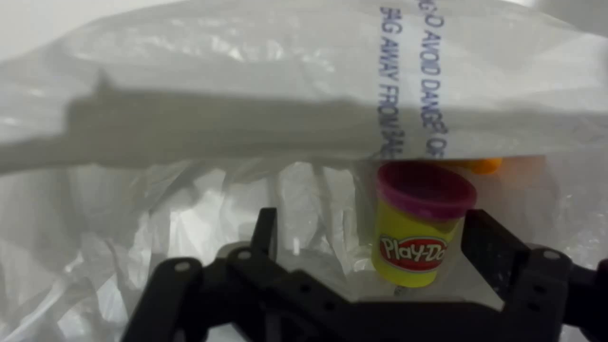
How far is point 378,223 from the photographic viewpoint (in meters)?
0.179

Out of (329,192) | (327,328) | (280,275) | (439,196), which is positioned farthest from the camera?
(329,192)

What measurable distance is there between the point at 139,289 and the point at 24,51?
0.541 feet

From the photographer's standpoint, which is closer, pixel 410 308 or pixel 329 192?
pixel 410 308

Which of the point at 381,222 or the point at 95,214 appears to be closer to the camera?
the point at 381,222

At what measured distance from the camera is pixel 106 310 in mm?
230

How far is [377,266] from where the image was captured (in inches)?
7.38

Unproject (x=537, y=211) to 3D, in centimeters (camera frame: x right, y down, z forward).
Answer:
(13.2, 2.2, 19.9)

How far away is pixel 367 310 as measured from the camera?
0.276 ft

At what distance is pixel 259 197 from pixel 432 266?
0.349 feet

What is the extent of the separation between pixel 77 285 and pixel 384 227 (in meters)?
0.204

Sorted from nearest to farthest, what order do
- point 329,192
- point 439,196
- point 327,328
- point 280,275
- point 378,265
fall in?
point 327,328
point 280,275
point 439,196
point 378,265
point 329,192

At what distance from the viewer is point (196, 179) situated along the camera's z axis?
21.8cm

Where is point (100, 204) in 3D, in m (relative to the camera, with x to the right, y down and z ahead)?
(-0.132, 0.021, 0.225)

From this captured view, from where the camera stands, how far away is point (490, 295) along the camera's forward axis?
0.676 feet

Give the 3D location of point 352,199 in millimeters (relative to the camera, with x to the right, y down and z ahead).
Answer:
(28, 16, 207)

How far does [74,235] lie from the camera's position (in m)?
0.230

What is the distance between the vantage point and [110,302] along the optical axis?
231 millimetres

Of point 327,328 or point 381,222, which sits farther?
point 381,222

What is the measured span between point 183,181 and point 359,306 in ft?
0.540

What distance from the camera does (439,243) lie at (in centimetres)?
17.1

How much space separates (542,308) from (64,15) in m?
0.261

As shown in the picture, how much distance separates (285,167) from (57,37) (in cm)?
15.6
